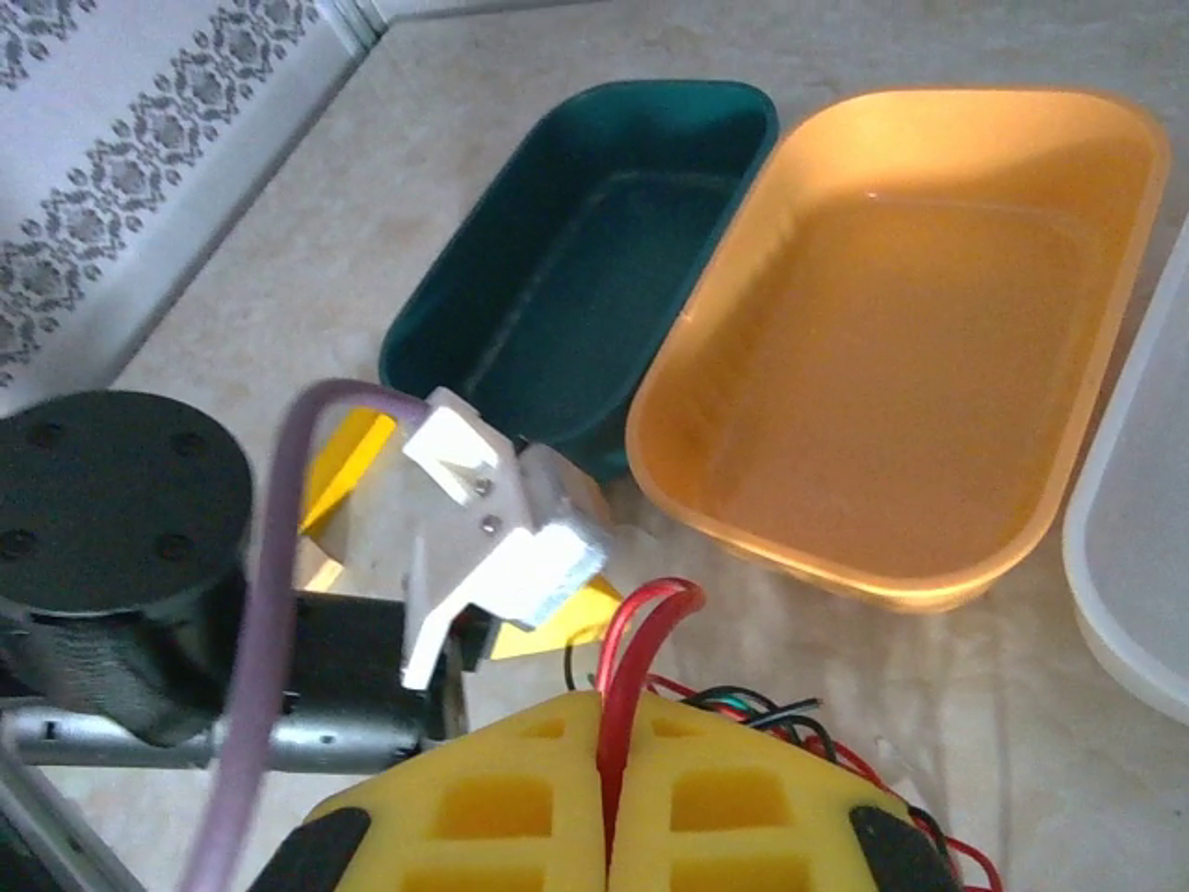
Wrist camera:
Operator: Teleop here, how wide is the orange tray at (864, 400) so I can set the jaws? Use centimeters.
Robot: 16.6 cm
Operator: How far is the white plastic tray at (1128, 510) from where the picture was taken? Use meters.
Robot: It's 0.279 m away.
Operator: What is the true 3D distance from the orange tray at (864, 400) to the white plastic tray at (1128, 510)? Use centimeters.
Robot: It comes to 11.3 cm.
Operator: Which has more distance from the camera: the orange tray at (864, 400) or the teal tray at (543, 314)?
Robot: The teal tray is the farther one.
